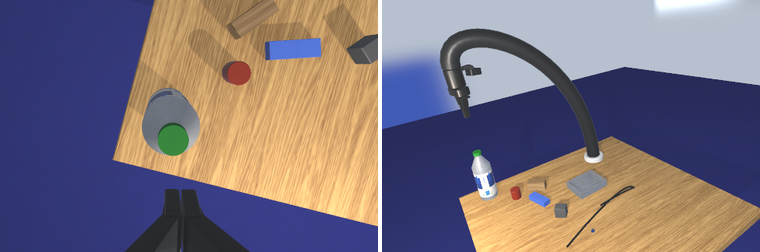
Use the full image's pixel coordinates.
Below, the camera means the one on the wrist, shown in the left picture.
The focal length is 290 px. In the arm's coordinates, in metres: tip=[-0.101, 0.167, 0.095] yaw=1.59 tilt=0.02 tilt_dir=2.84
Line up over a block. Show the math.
Block: at (253, 17)
Spot straight below the gripper: (170, 135)
Error right in the picture: about 0.128 m
Error up in the picture: about 0.143 m
Picture right, in the arm's axes = (cos(yaw), sin(yaw)) = (cos(1.59), sin(1.59)) = (-0.019, 1.000)
Picture up, in the arm's axes = (-sin(yaw), cos(yaw)) = (-1.000, -0.019)
Move = error right * picture right + error up * picture up = 0.128 * (-0.019, 1.000) + 0.143 * (-1.000, -0.019) = (-0.145, 0.125) m
Goal = tip + move = (-0.101, 0.167) + (-0.145, 0.125) = (-0.246, 0.292) m
Distance to move = sqrt((-0.145)^2 + 0.125^2) = 0.191 m
Already lined up (within 0.02 m)? 0.191 >= 0.02, so no
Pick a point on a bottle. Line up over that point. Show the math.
Bottle: at (170, 114)
Spot straight below the gripper: (170, 135)
Error right in the picture: about 0.001 m
Error up in the picture: about 0.015 m
Picture right, in the arm's axes = (cos(yaw), sin(yaw)) = (cos(1.59), sin(1.59)) = (-0.019, 1.000)
Picture up, in the arm's axes = (-sin(yaw), cos(yaw)) = (-1.000, -0.019)
Move = error right * picture right + error up * picture up = 0.001 * (-0.019, 1.000) + 0.015 * (-1.000, -0.019) = (-0.015, 0.001) m
Goal = tip + move = (-0.101, 0.167) + (-0.015, 0.001) = (-0.116, 0.168) m
Distance to move = sqrt((-0.015)^2 + 0.001^2) = 0.015 m
Already lined up (within 0.02 m)? 0.015 < 0.02, so yes
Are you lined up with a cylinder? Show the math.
Cylinder: at (236, 73)
Spot straight below the gripper: (170, 135)
Error right in the picture: about 0.105 m
Error up in the picture: about 0.058 m
Picture right, in the arm's axes = (cos(yaw), sin(yaw)) = (cos(1.59), sin(1.59)) = (-0.019, 1.000)
Picture up, in the arm's axes = (-sin(yaw), cos(yaw)) = (-1.000, -0.019)
Move = error right * picture right + error up * picture up = 0.105 * (-0.019, 1.000) + 0.058 * (-1.000, -0.019) = (-0.060, 0.104) m
Goal = tip + move = (-0.101, 0.167) + (-0.060, 0.104) = (-0.161, 0.271) m
Distance to move = sqrt((-0.060)^2 + 0.104^2) = 0.120 m
Lined up (within 0.02 m)? 0.120 >= 0.02, so no
